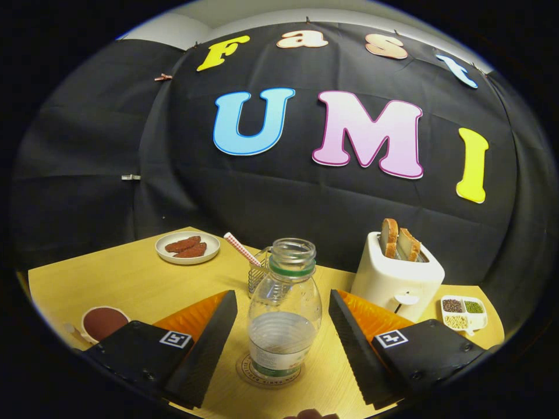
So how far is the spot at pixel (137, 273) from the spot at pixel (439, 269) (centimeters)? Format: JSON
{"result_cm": 61.8}
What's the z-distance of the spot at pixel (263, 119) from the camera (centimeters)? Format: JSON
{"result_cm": 59.1}
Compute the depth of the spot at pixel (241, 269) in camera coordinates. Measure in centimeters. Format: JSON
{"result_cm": 46.7}
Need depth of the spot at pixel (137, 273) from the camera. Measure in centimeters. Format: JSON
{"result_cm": 35.7}
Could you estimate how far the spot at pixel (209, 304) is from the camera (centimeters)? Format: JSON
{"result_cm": 10.9}
